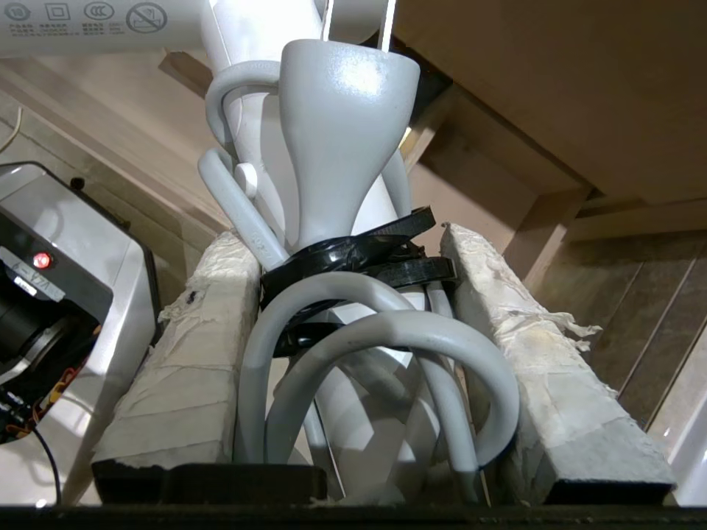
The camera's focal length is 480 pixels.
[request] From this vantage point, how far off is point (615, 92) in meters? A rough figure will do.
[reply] About 0.52m from the camera.
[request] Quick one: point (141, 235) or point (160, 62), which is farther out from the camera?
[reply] Point (141, 235) is the more distant one.
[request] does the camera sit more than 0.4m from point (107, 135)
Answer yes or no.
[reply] Yes.
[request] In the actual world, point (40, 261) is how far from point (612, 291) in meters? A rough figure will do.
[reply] Around 0.89m, point to point.
